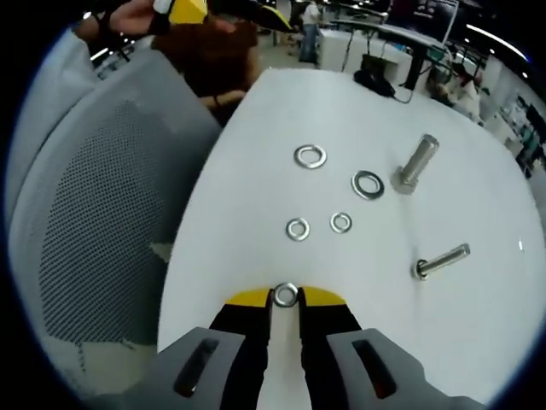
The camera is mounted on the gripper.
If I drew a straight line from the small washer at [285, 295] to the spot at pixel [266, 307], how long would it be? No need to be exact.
4 centimeters
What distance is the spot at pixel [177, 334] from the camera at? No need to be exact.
10 centimeters
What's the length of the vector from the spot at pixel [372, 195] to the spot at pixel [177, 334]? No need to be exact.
22 centimeters
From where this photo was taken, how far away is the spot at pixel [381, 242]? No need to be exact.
14 centimeters
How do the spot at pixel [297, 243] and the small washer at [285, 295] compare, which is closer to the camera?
the small washer at [285, 295]
